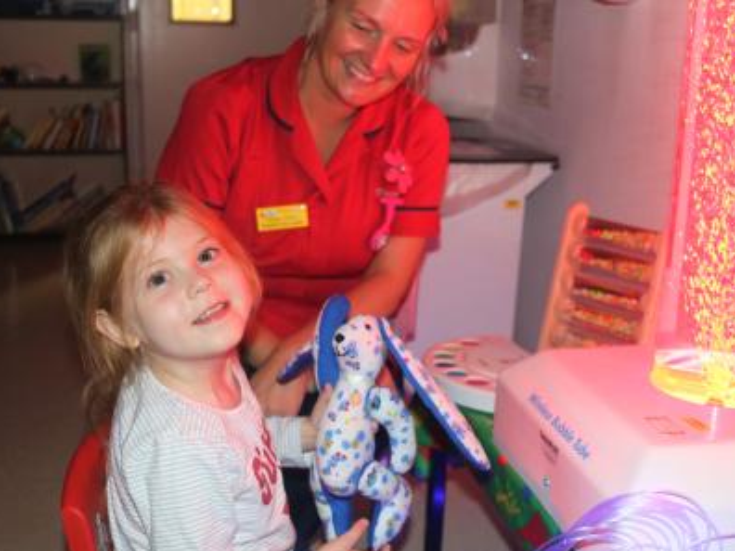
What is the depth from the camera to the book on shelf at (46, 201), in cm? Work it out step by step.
Opposite edges: (19, 228), (75, 187)
True span parallel to the image plane ≈ 33.5 cm
Span in pixels = √((75 - 19)² + (228 - 187)²) = 69 px
Focal length ≈ 920 px
Depth = focal length × true span / span in pixels = 920 × 33.5 / 69 = 446.7 cm
